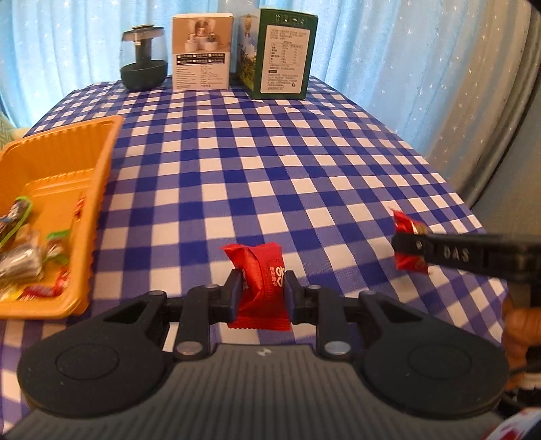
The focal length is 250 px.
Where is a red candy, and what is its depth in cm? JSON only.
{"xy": [262, 309], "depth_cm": 14.1}
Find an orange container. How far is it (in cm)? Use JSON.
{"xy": [55, 167], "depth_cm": 27.2}
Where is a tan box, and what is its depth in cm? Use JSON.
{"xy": [202, 37], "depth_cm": 44.8}
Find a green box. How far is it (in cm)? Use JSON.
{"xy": [277, 40], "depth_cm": 42.3}
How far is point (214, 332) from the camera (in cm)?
18.1
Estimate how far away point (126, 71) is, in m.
0.479
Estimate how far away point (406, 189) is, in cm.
34.7
